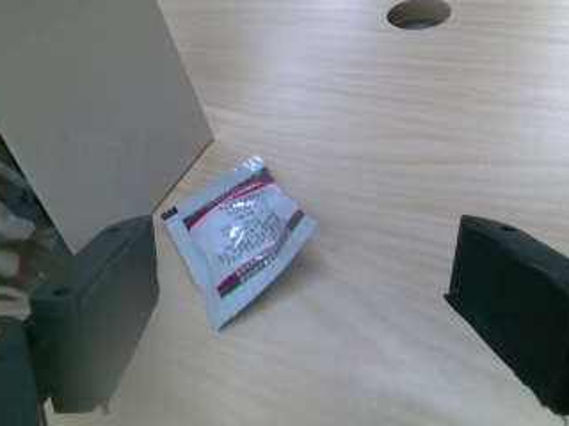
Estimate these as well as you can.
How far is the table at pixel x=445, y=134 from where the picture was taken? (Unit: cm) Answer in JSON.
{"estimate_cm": 23.4}
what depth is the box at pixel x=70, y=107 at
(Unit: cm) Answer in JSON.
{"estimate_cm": 17.1}
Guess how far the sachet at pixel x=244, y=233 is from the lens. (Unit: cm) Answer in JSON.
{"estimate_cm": 20.5}
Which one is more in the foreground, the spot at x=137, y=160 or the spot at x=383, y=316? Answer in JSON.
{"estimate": "spot at x=383, y=316"}
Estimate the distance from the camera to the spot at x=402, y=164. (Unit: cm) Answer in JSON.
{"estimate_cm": 22.6}
